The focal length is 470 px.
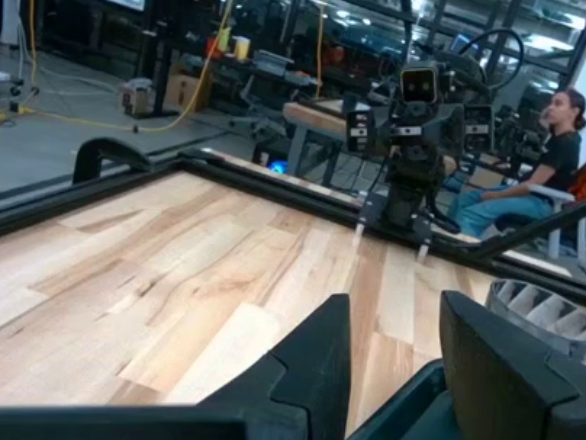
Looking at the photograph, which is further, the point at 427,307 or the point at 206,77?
the point at 206,77

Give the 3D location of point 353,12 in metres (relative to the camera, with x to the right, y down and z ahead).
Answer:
(0.544, -1.841, 4.166)

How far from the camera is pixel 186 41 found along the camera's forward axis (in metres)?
4.136

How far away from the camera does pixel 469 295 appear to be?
0.642 meters

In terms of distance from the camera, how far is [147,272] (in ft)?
1.596

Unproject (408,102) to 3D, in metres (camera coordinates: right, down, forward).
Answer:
(0.150, -0.152, 0.597)

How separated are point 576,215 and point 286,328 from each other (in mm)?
520

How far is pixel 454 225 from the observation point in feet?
2.638

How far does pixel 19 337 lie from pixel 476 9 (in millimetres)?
4804

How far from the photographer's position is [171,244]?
1.832ft

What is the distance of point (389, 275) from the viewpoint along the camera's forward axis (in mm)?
637

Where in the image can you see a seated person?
(557, 138)

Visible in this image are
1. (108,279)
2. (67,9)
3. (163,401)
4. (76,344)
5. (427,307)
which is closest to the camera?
(163,401)

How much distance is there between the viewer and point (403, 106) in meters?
0.592

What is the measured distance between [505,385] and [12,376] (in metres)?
0.345

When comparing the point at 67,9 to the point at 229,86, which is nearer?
the point at 229,86

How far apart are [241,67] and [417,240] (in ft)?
10.777

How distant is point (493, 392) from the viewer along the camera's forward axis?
0.231ft
